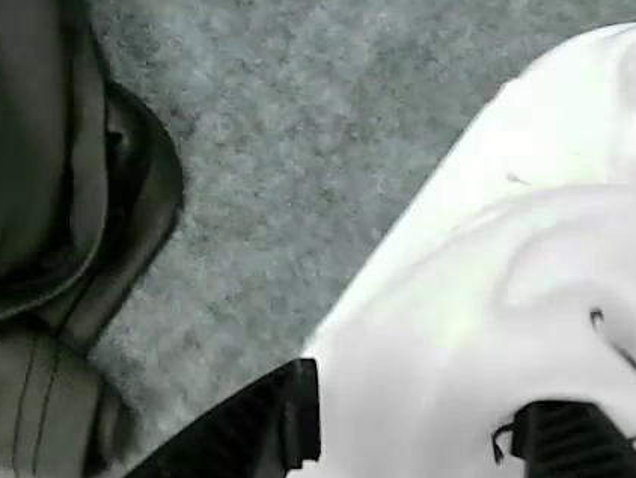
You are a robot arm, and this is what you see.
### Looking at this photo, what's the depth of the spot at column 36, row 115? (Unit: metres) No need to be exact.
0.19

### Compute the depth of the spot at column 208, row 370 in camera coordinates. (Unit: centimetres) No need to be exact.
20

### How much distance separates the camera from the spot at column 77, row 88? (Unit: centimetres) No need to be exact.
19

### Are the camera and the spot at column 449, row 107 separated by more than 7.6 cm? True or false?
True.

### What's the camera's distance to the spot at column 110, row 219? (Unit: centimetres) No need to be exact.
19

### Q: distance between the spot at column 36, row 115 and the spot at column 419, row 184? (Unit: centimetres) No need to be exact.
10

